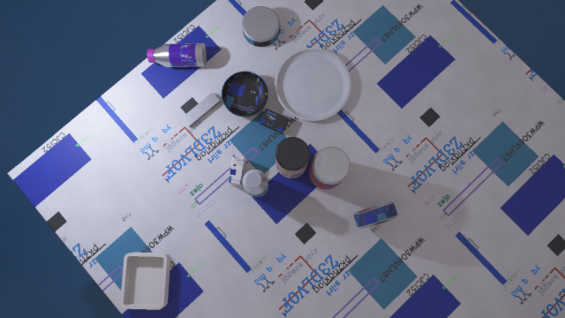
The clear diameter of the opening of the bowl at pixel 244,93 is 10 cm.
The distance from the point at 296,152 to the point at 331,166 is 7 cm.
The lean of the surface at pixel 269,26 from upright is 90 degrees.
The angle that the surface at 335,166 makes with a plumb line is 90 degrees.
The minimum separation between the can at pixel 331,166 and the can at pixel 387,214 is 6 cm.
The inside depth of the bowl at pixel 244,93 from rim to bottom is 3 cm.
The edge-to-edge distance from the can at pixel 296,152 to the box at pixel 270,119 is 3 cm.
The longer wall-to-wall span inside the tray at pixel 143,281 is 10 cm.
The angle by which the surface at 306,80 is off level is 0 degrees.
